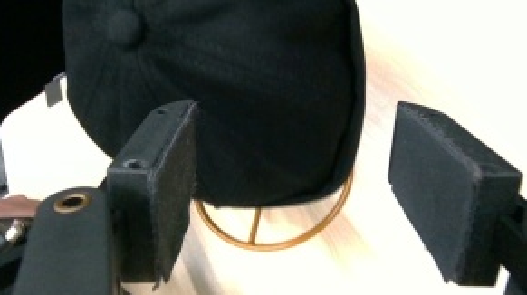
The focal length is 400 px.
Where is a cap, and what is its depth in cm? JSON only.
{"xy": [216, 53], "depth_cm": 17.0}
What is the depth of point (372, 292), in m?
0.299
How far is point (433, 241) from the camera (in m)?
0.082
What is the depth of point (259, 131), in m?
0.184
